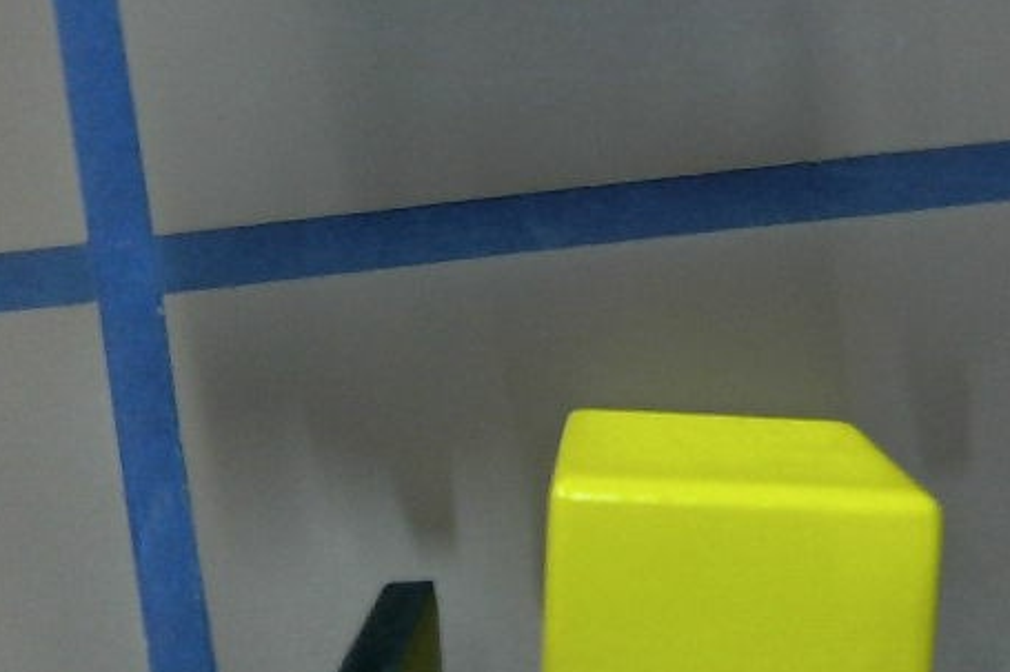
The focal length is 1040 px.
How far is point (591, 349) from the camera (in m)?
0.185
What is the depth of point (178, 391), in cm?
18.3
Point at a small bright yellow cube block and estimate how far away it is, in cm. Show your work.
Position in the image: (742, 562)
Edges: (547, 609), (933, 623)
Apparent size = √((933 - 547)² + (623 - 609)²) = 386 px
Real size ≈ 5.2 cm
Distance = focal length · real size / apparent size = 1040 · 5.2 / 386 = 14.0 cm
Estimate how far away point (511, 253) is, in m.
0.182
